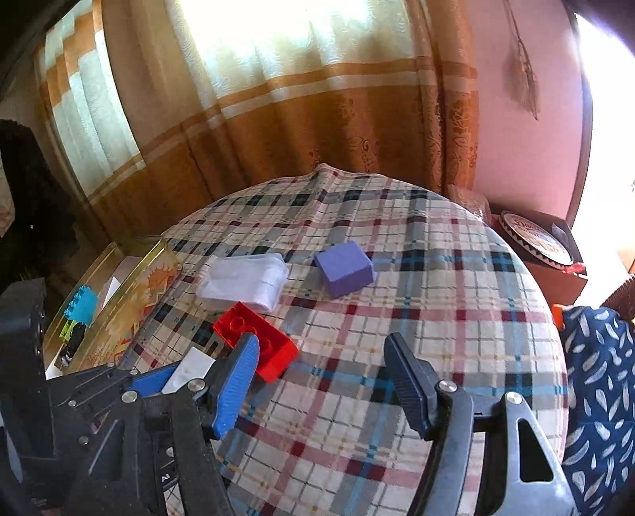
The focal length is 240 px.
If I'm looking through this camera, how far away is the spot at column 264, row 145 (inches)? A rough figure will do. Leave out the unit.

24

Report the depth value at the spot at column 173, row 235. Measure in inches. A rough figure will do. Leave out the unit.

14

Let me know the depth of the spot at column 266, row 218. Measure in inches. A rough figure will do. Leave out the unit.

13

